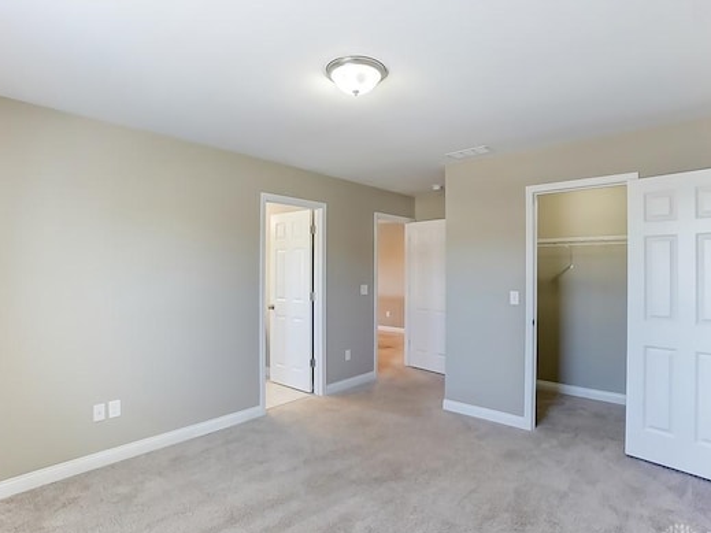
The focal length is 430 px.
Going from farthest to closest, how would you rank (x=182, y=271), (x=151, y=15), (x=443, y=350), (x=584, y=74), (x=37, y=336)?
1. (x=443, y=350)
2. (x=182, y=271)
3. (x=37, y=336)
4. (x=584, y=74)
5. (x=151, y=15)

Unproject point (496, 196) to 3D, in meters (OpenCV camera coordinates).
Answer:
(1.29, -0.64, 3.92)

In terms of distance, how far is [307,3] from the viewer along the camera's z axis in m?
1.72

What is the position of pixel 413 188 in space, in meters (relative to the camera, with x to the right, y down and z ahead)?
(0.73, -0.98, 5.43)

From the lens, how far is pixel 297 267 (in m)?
4.90

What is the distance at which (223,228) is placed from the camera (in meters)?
3.85

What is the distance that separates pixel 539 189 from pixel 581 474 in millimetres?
2205

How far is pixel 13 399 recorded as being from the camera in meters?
2.75

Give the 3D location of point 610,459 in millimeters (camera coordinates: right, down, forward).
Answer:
(1833, 1389, 3039)

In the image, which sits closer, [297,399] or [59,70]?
[59,70]

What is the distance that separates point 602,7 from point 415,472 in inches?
109

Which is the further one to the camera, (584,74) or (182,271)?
(182,271)

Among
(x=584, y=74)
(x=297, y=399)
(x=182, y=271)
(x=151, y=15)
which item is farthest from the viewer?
(x=297, y=399)

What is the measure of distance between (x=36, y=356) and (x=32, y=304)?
1.10 feet

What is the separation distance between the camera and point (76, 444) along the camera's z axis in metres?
3.00

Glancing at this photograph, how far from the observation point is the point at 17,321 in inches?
109

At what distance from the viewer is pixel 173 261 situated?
3.51 metres

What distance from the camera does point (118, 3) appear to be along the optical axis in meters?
1.75

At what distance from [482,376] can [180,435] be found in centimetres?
265

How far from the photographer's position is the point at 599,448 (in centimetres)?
323

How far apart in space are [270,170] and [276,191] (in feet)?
0.65

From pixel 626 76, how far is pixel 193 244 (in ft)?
10.5

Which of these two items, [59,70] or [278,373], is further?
[278,373]
